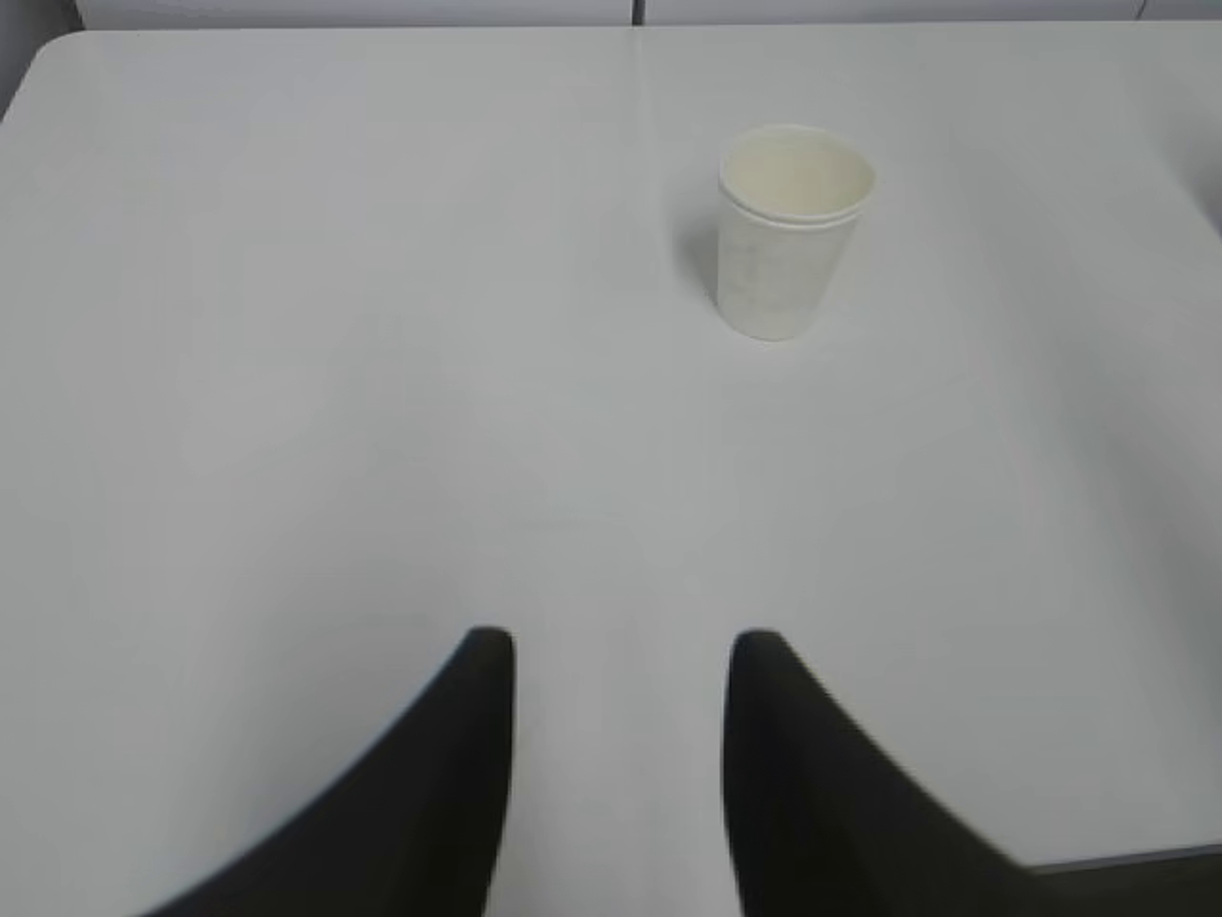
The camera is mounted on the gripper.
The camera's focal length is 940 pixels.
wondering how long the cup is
About 102 millimeters.

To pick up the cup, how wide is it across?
It measures about 60 millimeters.

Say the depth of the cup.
That's 457 millimeters.

